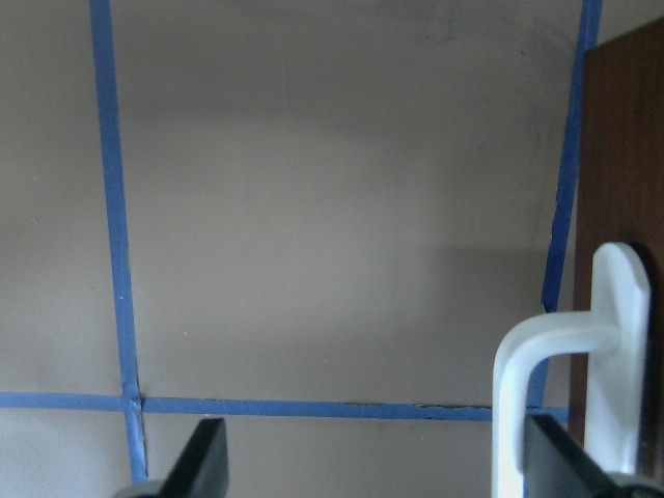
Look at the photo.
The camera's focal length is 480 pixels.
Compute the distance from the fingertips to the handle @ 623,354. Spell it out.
nine centimetres
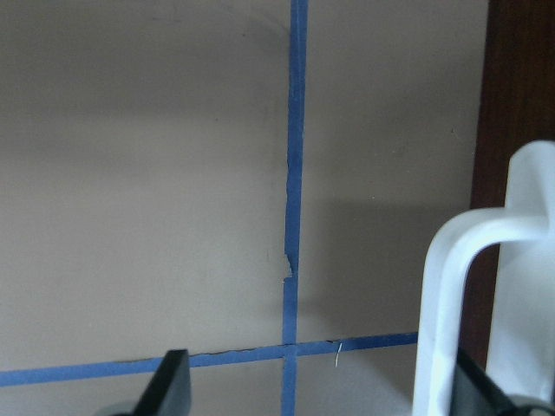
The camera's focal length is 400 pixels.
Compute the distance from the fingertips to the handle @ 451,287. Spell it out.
six centimetres
